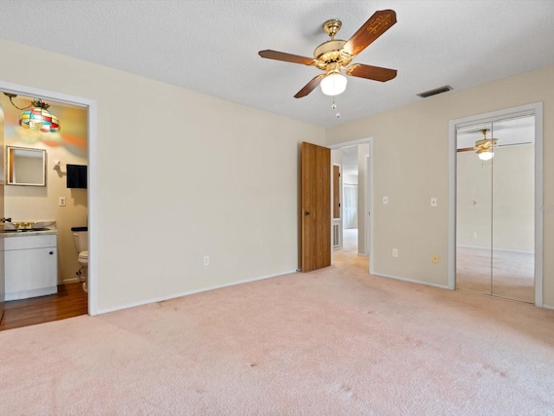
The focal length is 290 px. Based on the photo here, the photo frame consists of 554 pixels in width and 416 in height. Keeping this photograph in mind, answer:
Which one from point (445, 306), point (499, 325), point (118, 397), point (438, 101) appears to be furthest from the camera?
point (438, 101)

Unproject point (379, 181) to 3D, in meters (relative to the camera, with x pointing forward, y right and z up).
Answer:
(4.31, 1.50, 0.39)

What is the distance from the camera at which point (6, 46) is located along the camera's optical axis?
2.22 meters

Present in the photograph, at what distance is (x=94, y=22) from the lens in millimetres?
2057

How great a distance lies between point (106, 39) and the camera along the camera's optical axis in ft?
7.42

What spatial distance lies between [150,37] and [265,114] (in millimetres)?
2034

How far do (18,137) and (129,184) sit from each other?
6.70ft

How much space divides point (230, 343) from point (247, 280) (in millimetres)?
1776

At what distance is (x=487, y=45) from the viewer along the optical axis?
8.21ft

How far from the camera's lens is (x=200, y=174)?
340 centimetres

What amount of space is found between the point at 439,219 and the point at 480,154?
0.89 m

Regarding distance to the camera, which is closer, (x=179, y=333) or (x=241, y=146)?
(x=179, y=333)

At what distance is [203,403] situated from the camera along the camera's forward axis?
146 centimetres

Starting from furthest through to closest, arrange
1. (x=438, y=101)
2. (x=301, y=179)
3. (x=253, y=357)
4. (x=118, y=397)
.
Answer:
(x=301, y=179), (x=438, y=101), (x=253, y=357), (x=118, y=397)

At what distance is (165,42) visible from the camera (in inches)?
91.6

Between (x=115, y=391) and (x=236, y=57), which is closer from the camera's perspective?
(x=115, y=391)

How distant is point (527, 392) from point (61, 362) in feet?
9.06

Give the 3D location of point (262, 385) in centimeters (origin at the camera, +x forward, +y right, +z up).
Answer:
(162, -9, -100)

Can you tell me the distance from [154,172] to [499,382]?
3217 millimetres

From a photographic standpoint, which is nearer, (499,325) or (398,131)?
(499,325)

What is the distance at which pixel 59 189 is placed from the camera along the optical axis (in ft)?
12.5

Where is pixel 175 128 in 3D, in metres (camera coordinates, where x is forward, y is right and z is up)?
(3.19, -1.15, 0.90)

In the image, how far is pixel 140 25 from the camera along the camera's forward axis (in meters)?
2.10
